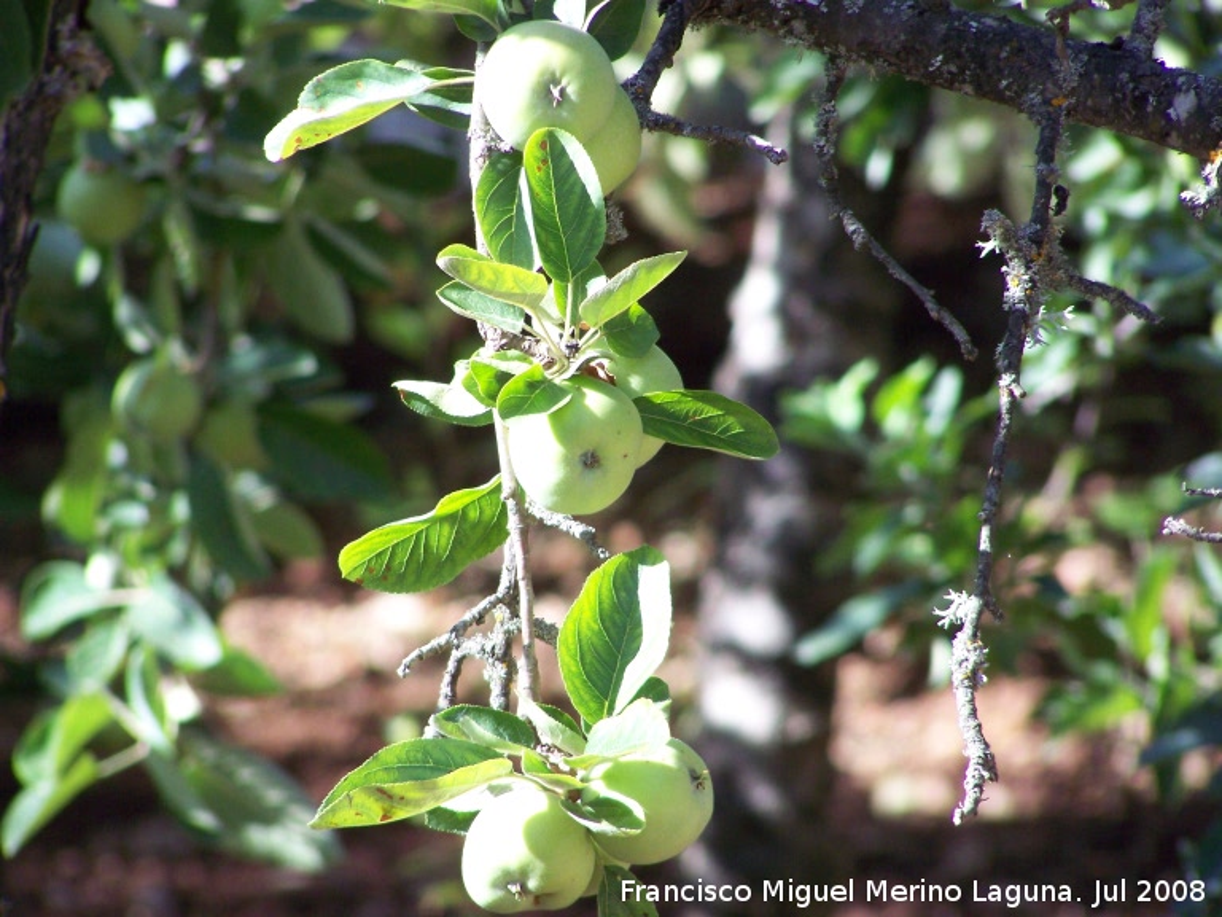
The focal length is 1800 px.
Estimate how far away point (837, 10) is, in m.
0.75
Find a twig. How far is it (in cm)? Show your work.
Location: (850, 217)
Edges: (825, 67), (965, 357)
Apparent span = √((965 − 825)² + (357 − 67)²) = 322 px
Physical span ≈ 13.2 cm
Depth = focal length × physical span ÷ apparent span = 1800 × 13.2 ÷ 322 = 73.8 cm
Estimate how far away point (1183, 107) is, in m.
0.74
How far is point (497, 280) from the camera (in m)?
0.66
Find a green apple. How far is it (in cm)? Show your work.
Location: (546, 81)
Edges: (476, 83), (614, 80)
Apparent span = √((614 − 476)² + (83 − 80)²) = 138 px
Physical span ≈ 5.2 cm
Depth = focal length × physical span ÷ apparent span = 1800 × 5.2 ÷ 138 = 67.8 cm
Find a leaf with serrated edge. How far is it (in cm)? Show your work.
Location: (406, 796)
Edges: (311, 822), (513, 766)
Apparent span = √((513 − 311)² + (822 − 766)²) = 210 px
Physical span ≈ 7.4 cm
Depth = focal length × physical span ÷ apparent span = 1800 × 7.4 ÷ 210 = 63.4 cm
